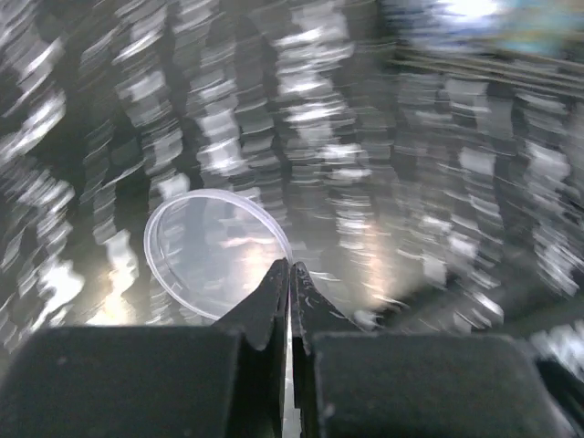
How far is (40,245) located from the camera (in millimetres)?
314

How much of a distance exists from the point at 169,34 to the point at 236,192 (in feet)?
0.564

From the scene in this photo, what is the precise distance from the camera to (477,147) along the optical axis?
1.534ft

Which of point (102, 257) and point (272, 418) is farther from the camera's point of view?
point (102, 257)

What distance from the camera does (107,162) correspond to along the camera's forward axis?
1.091 ft

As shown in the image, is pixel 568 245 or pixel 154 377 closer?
pixel 154 377

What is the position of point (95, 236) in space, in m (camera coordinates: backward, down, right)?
(-0.328, 0.013, -0.184)

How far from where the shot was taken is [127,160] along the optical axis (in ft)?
1.109

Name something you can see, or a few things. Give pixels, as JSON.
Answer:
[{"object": "clear round lid", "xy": [206, 250]}]

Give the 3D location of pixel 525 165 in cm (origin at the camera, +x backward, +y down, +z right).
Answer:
(-49.2, -7.9, 32.4)

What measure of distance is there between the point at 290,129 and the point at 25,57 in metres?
0.252

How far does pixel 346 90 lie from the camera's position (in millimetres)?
411

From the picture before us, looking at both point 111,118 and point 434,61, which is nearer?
point 111,118

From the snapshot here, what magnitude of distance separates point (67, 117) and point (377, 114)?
0.325 meters

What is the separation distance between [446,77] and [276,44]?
0.743ft

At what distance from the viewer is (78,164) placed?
325mm

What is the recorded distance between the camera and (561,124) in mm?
514

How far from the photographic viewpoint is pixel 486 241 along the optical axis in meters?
0.467
